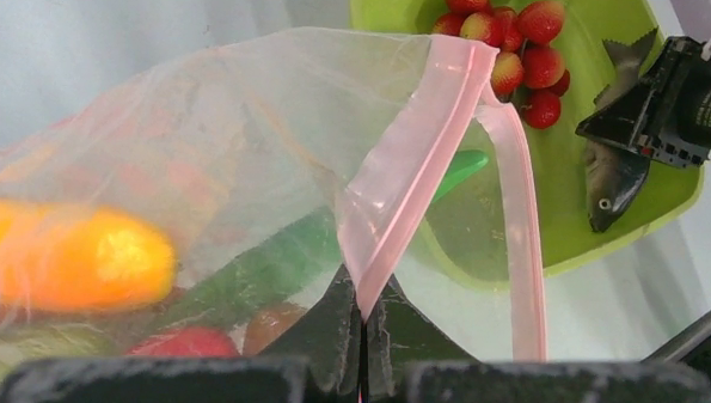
Q1. How far does the pink zipper at <414, 184> sit from pixel <20, 353>?
(1) 192 mm
(2) 92 mm
(3) 277 mm
(4) 133 mm
A1. (3) 277 mm

Q2. How far does pixel <664, 304> sit from pixel <26, 160>?
(1) 608 mm
(2) 5159 mm
(3) 2529 mm
(4) 1240 mm
A2. (1) 608 mm

Q3. How far does the long green pod at <269, 268> sit from pixel <56, 304>?
(1) 214 mm
(2) 114 mm
A3. (2) 114 mm

Q4. How far does pixel <380, 328> sit from pixel <169, 184>?
(1) 260 mm
(2) 393 mm
A4. (1) 260 mm

Q5. Compare the depth of the pink zipper at <414, 184> and the long green pod at <269, 268>. Which is farther?
(1) the long green pod
(2) the pink zipper
A5. (1) the long green pod

